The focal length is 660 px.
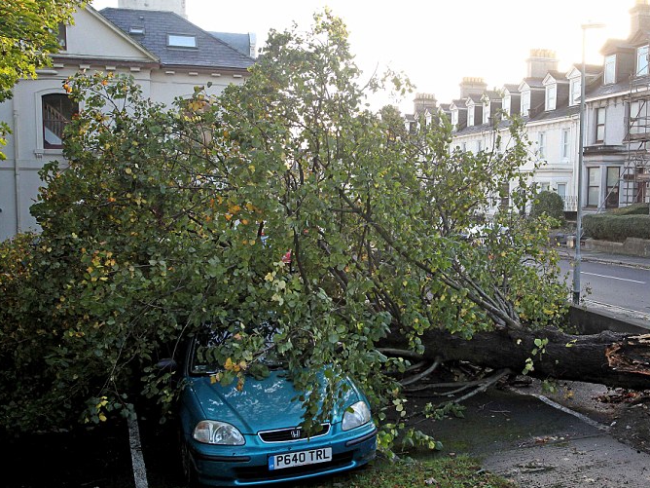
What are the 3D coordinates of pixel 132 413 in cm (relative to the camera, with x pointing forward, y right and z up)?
(627, -175, -155)

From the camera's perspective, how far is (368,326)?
5.63 metres

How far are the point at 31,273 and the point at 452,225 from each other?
17.5 ft

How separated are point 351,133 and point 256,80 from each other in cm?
122

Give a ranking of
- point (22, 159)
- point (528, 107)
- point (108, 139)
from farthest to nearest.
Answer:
point (528, 107) > point (22, 159) > point (108, 139)

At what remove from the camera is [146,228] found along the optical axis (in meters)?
7.70

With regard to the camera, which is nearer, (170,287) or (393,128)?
(170,287)

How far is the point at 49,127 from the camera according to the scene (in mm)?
24083

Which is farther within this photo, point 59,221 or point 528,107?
point 528,107

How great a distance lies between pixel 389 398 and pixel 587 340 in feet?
8.49

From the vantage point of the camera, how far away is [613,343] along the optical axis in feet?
25.8

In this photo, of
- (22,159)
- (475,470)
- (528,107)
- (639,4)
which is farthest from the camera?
(528,107)

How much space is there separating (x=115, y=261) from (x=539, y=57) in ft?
146

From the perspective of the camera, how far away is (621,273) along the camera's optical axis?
22571 mm

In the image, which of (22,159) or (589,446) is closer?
(589,446)

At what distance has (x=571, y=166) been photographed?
38.8 m

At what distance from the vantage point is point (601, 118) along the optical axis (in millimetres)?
37910

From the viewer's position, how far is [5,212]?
24026mm

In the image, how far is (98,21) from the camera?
22859mm

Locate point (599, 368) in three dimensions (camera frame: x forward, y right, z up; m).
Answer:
(7.73, 3.30, -1.50)

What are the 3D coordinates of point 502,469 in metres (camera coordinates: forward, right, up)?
(6.01, 1.64, -2.08)

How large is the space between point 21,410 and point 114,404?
134 centimetres

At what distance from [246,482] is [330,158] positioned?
3250 mm
